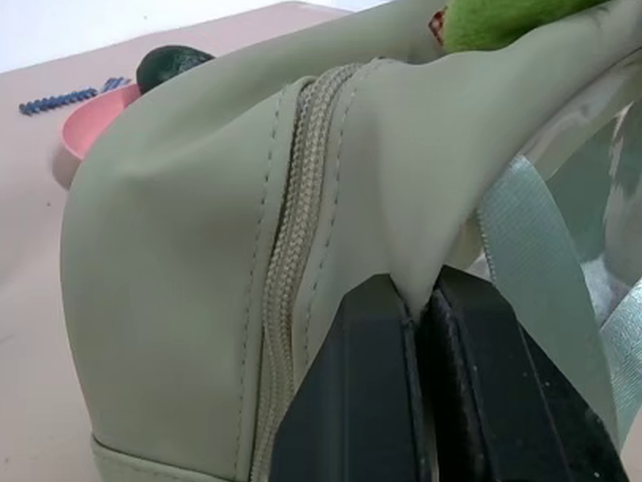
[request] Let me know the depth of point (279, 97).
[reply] 124 mm
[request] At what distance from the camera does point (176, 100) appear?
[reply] 137 mm
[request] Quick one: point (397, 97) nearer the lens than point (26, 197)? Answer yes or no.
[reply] Yes
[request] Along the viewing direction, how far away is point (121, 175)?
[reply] 127 mm
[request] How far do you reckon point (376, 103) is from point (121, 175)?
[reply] 53 mm
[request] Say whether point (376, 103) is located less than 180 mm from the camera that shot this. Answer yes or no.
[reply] Yes
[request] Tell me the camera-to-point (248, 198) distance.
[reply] 117 mm
